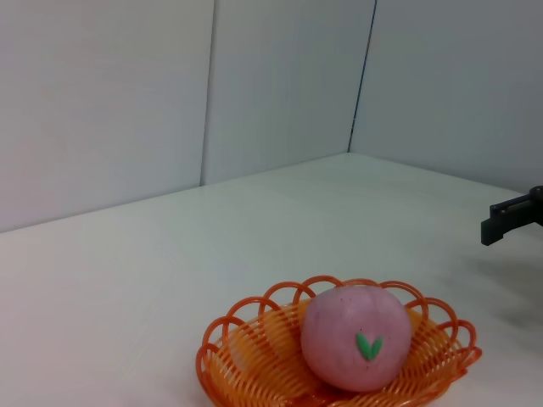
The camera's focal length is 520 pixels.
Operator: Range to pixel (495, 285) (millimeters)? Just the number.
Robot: 451
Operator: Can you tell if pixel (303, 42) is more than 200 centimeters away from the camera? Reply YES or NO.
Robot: NO.
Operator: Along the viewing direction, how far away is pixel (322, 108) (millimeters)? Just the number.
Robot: 795
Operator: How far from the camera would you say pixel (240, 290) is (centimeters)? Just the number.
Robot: 39.9
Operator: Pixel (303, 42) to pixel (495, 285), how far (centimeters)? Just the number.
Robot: 41.6
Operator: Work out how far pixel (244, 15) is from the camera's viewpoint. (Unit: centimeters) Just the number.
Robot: 60.4
